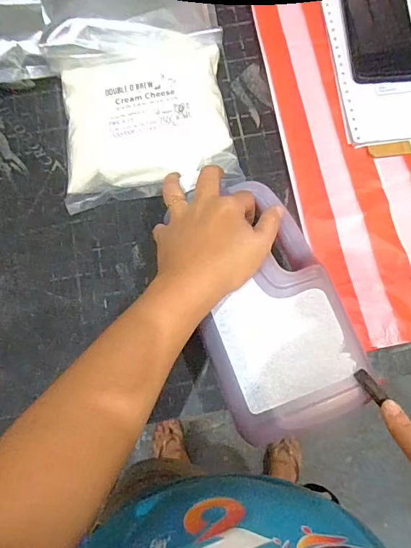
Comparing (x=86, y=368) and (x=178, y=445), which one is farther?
(x=178, y=445)

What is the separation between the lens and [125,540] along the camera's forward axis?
0.315 m

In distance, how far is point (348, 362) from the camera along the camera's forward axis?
328 millimetres

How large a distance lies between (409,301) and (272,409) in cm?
21.2

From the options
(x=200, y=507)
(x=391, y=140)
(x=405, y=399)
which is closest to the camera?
(x=200, y=507)

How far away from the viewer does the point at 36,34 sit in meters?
0.469

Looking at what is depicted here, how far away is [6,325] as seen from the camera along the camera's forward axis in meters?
0.440

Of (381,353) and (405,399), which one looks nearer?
(381,353)

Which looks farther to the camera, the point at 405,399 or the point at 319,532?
the point at 405,399

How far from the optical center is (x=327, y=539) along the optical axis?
0.912 ft

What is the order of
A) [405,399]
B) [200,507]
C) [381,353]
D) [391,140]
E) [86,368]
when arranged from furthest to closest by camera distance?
[405,399] → [391,140] → [381,353] → [200,507] → [86,368]

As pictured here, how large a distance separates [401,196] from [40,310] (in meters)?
0.428

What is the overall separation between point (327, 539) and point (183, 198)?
0.287m

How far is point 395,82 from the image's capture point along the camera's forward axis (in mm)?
496

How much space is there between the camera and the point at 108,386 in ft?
0.895

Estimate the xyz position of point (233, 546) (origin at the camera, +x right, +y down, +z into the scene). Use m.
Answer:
(0.017, 0.169, 0.250)

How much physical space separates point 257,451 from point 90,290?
0.988m

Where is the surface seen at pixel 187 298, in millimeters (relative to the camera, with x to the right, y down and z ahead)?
(-13, 18, 294)

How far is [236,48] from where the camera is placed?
1.738 ft

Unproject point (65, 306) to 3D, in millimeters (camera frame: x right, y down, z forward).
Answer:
(-153, 35, 443)

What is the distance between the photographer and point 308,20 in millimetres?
525

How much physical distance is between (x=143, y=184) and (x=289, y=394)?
0.278 meters

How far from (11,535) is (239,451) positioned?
42.83 inches
